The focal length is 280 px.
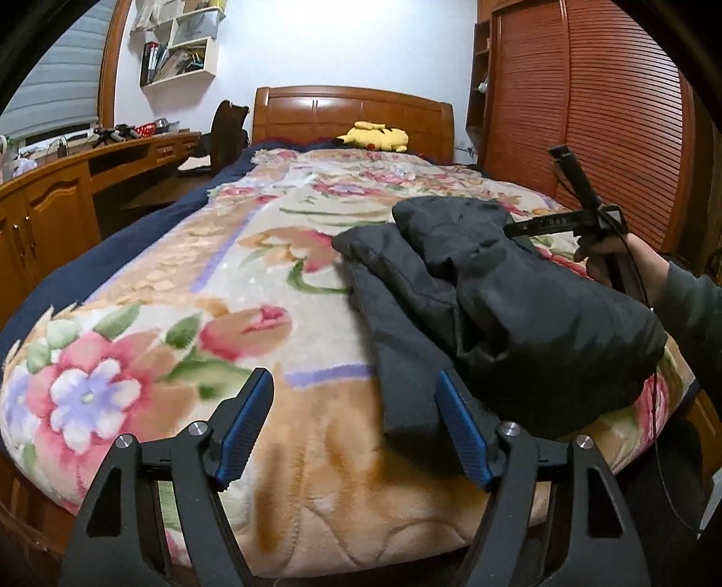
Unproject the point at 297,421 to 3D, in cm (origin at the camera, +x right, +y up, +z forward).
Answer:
(-3.2, -6.5, 14.6)

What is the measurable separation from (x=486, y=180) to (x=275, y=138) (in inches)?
51.08

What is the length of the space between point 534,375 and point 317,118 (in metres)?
1.956

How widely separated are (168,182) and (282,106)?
2.982 ft

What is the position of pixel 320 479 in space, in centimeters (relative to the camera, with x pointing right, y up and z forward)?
(-1.7, -8.6, 11.9)

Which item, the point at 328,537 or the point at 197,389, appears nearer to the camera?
the point at 328,537

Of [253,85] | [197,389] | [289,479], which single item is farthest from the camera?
[253,85]

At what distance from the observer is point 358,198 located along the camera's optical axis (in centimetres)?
63.3

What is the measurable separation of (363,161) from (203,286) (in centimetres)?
125.4

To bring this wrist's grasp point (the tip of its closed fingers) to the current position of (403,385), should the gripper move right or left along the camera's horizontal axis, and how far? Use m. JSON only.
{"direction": "right", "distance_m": 0.024}

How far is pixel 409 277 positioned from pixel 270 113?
1.905 meters

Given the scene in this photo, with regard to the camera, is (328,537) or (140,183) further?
(140,183)

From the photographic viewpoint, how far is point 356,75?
146.2 cm

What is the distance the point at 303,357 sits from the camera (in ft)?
0.633

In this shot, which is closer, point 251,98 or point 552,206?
point 552,206

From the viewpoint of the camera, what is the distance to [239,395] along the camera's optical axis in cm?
9.0

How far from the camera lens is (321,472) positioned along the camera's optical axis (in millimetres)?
123

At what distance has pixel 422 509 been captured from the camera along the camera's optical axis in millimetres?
110

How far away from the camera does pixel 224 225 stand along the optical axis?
0.442 metres

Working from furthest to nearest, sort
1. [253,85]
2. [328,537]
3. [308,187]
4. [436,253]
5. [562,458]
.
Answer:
[253,85], [308,187], [436,253], [328,537], [562,458]

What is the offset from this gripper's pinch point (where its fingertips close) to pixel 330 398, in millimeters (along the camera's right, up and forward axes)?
(-15, -20, 31)

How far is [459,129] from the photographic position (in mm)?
1741

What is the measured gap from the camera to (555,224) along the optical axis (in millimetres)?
307

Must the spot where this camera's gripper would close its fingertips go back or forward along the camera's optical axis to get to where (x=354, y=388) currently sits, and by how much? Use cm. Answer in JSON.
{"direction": "forward", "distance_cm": 3.8}

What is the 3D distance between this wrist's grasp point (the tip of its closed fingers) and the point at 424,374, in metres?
0.037

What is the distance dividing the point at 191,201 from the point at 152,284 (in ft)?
1.405

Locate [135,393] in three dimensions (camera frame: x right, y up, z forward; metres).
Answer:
(-0.153, -0.061, 0.144)
